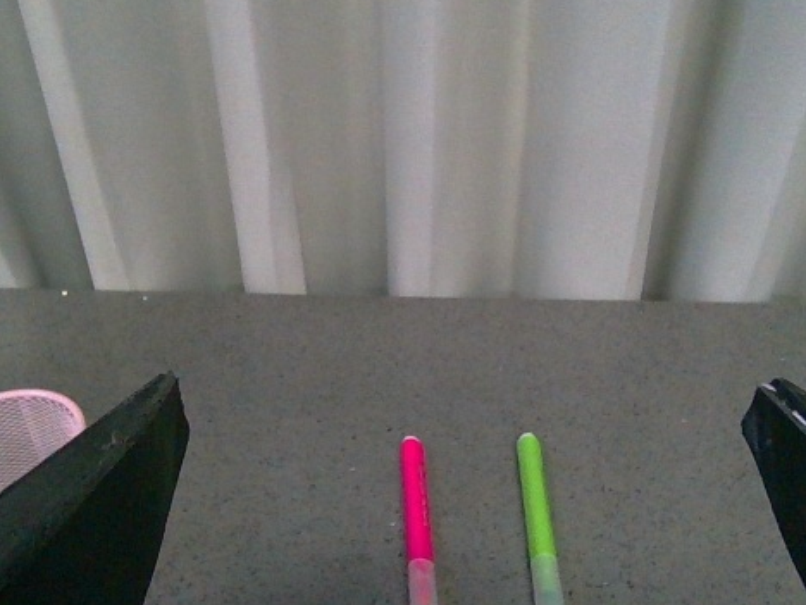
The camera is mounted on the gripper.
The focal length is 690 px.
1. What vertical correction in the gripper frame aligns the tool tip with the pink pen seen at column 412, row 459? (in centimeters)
down: 28.7 cm
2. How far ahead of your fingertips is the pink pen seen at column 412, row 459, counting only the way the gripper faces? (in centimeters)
about 25.2 cm
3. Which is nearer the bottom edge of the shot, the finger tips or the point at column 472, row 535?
the point at column 472, row 535
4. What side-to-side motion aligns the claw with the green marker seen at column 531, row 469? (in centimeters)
right: 7.8 cm
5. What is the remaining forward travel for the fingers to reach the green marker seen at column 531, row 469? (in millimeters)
about 242 mm
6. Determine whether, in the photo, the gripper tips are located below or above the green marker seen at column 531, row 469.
above
